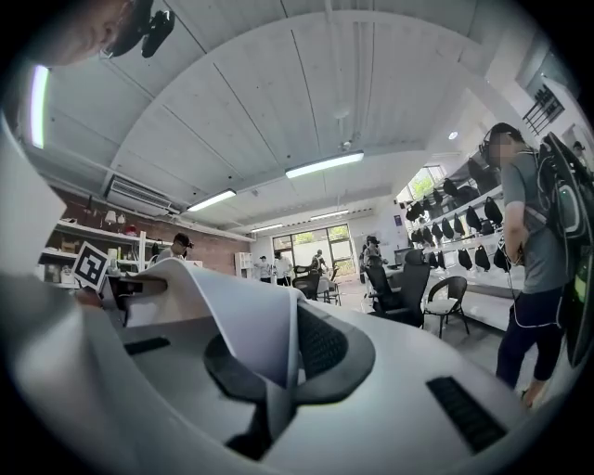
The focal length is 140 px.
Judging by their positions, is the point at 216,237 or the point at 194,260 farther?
the point at 216,237

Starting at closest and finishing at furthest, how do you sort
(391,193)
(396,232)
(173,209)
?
(173,209) → (391,193) → (396,232)

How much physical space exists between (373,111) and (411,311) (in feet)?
7.765

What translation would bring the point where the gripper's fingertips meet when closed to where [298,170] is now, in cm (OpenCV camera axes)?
(3.3, -95.2, 183.0)

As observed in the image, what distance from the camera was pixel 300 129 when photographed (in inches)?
63.93

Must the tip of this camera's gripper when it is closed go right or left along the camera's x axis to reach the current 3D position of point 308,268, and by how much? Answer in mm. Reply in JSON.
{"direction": "right", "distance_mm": 190}

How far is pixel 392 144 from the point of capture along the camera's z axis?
1.908 metres

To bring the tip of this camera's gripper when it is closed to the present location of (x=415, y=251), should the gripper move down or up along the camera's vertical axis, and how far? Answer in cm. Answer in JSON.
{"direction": "down", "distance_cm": 16.2}

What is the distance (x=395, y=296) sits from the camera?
4.748 ft

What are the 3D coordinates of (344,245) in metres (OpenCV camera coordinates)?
(1.728, 0.481, 4.854)

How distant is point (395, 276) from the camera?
195.8 centimetres

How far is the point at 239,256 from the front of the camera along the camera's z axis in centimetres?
519.4

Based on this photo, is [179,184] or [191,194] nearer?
[179,184]

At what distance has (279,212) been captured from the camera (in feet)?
14.056

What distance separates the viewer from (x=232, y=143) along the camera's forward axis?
1662mm

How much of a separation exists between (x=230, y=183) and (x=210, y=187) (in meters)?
0.469

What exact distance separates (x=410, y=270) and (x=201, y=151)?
3130 millimetres

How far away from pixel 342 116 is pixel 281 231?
14.121ft

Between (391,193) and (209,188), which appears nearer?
(209,188)

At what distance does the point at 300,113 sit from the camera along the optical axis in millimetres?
1390

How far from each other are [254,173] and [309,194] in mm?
1567

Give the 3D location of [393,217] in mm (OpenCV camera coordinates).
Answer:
(3604, -540, 4619)

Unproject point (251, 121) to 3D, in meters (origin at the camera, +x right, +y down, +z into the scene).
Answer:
(-0.541, -1.346, 1.393)

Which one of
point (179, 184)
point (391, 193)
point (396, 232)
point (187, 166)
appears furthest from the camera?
point (396, 232)

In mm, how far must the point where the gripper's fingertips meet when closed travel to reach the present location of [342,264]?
5098

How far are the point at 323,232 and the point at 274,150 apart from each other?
3553 millimetres

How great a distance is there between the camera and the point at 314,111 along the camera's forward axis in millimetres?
1380
